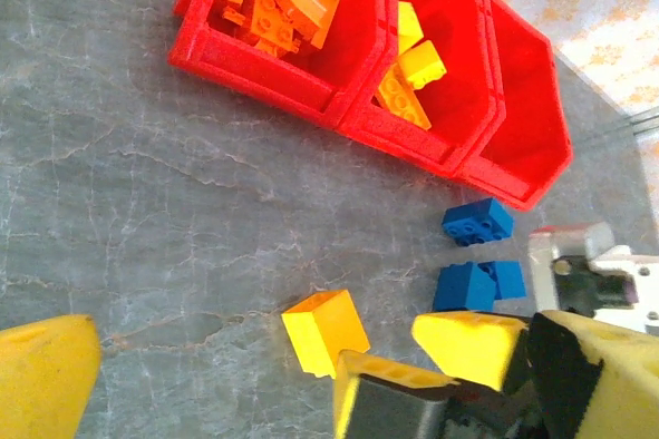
<question>Which of the blue brick at [464, 289] or the yellow brick at [323, 327] is nearest the gripper's fingertips?</question>
<answer>yellow brick</answer>
